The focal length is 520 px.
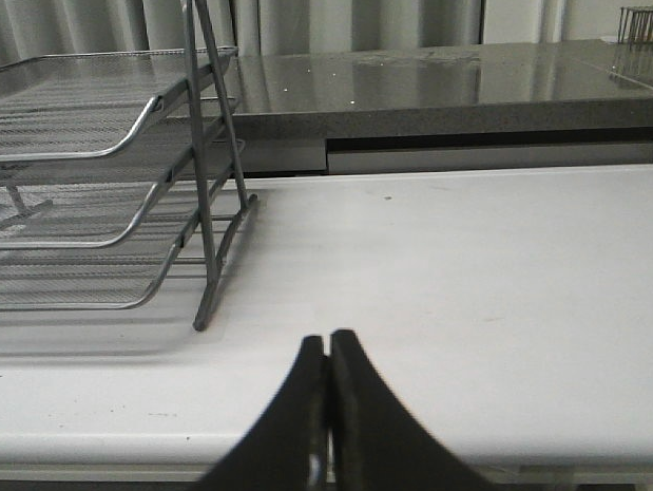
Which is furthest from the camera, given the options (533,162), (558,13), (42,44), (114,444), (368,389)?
(42,44)

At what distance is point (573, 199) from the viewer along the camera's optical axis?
0.64 m

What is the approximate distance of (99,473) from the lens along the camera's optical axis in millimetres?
354

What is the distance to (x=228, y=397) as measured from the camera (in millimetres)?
376

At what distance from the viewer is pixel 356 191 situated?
695 mm

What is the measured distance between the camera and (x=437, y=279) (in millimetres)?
497

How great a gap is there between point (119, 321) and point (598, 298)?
41.9 cm

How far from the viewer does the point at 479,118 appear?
69.6 centimetres

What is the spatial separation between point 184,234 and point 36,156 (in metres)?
0.12

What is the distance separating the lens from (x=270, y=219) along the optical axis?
2.074ft

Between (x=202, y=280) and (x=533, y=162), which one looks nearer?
(x=202, y=280)

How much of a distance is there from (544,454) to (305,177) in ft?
1.65

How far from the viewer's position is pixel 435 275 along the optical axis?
0.51 m

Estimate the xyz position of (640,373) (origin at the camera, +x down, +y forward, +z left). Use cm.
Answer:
(9.0, 37.6, -22.3)

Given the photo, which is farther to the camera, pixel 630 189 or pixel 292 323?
pixel 630 189

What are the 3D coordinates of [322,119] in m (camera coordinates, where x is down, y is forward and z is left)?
(-0.172, 0.708, 0.006)

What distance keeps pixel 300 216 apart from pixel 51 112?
0.29 meters

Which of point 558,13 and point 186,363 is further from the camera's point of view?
point 558,13

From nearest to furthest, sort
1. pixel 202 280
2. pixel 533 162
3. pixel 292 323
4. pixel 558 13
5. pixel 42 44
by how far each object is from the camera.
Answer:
pixel 292 323 < pixel 202 280 < pixel 533 162 < pixel 558 13 < pixel 42 44

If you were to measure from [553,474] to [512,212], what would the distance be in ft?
1.13

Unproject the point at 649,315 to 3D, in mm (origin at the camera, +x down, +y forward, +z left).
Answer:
(57, 435, -266)

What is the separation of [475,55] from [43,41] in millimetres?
1035

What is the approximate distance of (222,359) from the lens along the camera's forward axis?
16.17 inches
